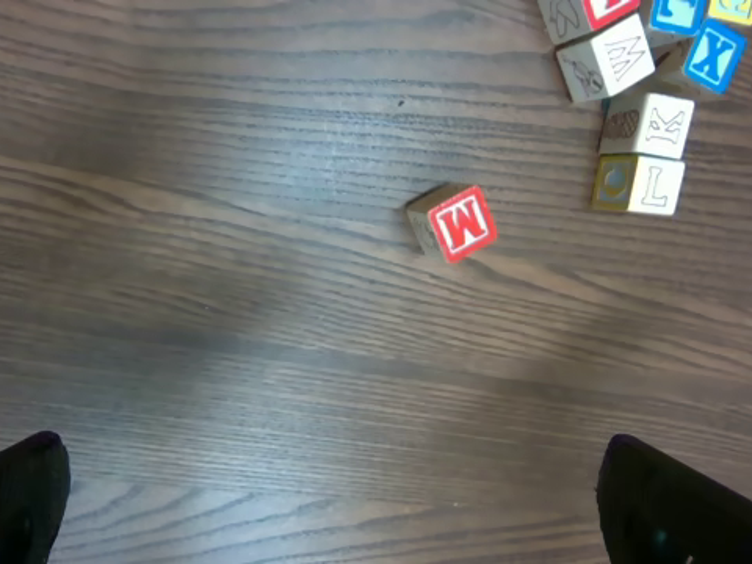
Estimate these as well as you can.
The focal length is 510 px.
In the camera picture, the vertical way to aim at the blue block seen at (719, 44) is up.
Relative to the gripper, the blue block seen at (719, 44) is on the right.
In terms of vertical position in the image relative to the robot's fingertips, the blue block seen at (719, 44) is further up.
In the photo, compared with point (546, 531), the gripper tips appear higher.
